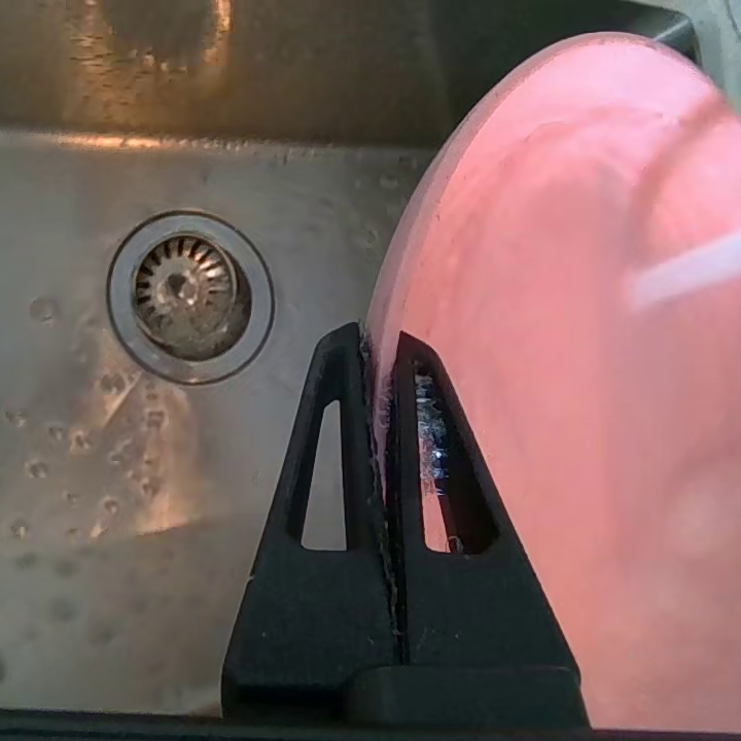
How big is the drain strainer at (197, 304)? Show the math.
Real size ≈ 11.1 cm
Opposite edges: (129, 236), (250, 358)
Size in the image = sqrt((250 - 129)^2 + (358 - 236)^2) = 172 px
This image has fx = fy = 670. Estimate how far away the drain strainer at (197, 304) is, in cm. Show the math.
Depth = focal length * real size / size in the image = 670 * 11.1 / 172 = 43.2 cm
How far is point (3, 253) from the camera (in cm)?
38.3
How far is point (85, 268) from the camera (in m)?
0.405
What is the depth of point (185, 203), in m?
0.436
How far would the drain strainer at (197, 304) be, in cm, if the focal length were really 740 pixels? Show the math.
Depth = focal length * real size / size in the image = 740 * 11.1 / 172 = 47.8 cm
